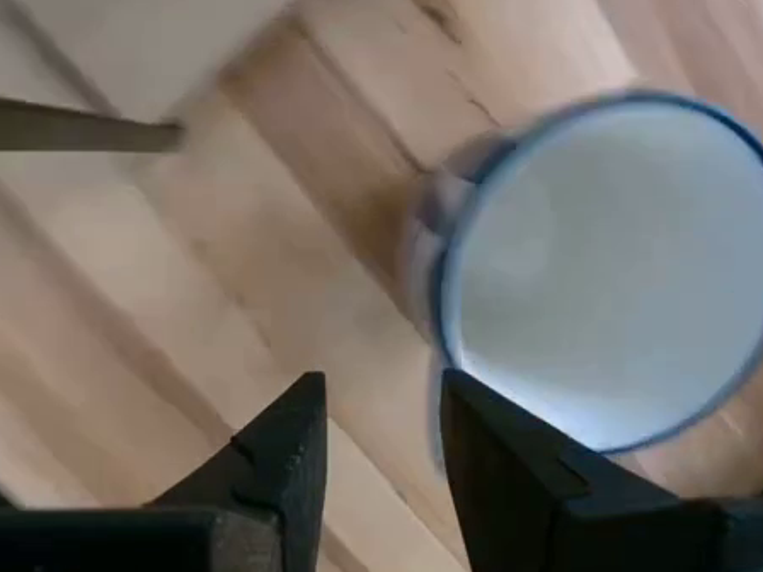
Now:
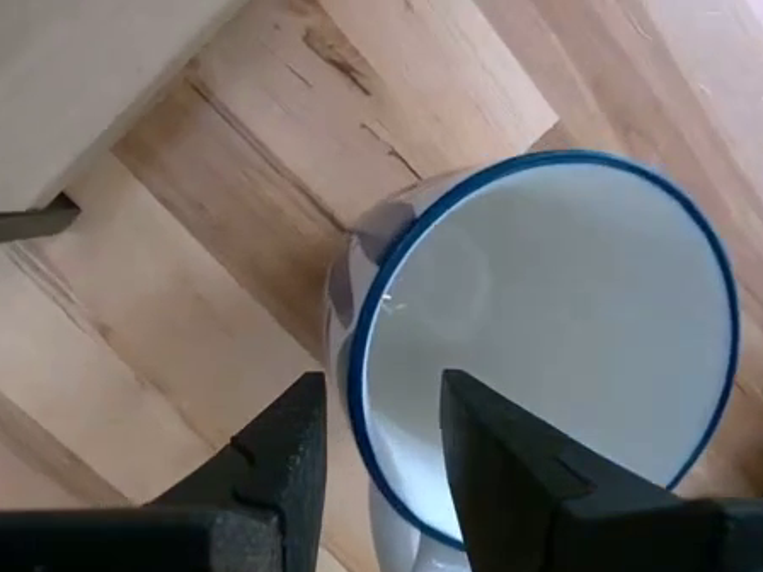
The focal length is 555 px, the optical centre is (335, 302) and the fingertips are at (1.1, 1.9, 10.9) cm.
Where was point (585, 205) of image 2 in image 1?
[657, 153]
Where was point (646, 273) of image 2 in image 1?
[709, 218]
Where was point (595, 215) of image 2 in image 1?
[668, 160]
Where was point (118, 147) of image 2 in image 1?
[222, 80]
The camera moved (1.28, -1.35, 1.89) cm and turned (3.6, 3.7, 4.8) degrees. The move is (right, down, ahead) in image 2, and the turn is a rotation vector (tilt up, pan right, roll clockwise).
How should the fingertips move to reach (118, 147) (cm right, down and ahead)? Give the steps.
In image 1: (222, 80)
Lens distortion: small
With the camera's turn undone = (222, 80) rotated by (-3.6, -3.7, -4.8) degrees = (170, 128)
Parallax in x = 170 - 118 = 52 px
Pixels from centre = 170 - 335 = -165 px
Depth = (focal length * move right - pixels from centre * move ahead) / parallax = (555 * 1.28 - (-165) * 1.89) / 52 = (710.4 - (-311.85)) / 52 = 1022.25 / 52 = 19.7 cm
Right of the camera = (x - centre x) * depth / focal length = (118 - 335) * 19.7 / 555 = -7.7 cm
Down from the camera = (y - centre y) * depth / focal length = (147 - 302) * 19.7 / 555 = -5.5 cm
From the fingertips = (right, down, depth) - fingertips = (-7.7, -5.5, 19.7) - (1.1, 1.9, 10.9) = (-8.8, -7.4, 8.8) cm
Between the fingers? no
